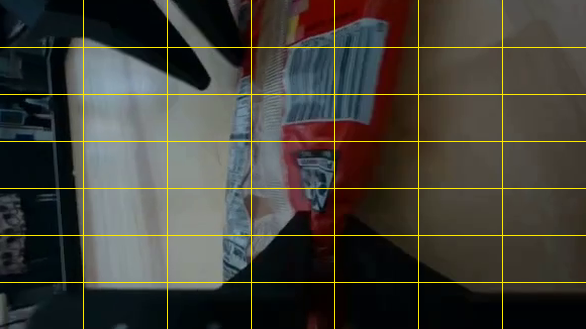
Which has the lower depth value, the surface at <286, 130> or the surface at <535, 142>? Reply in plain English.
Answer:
The surface at <535, 142>, it seems.
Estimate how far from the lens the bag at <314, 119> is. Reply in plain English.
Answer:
The depth is 4.0 inches.
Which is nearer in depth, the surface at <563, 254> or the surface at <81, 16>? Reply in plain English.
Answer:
Closer: the surface at <563, 254>
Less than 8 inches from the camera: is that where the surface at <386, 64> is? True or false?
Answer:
True
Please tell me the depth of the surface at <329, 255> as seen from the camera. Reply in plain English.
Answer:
I'd say 3.7 inches.
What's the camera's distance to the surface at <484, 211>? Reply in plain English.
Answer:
Looks like 3.4 inches.
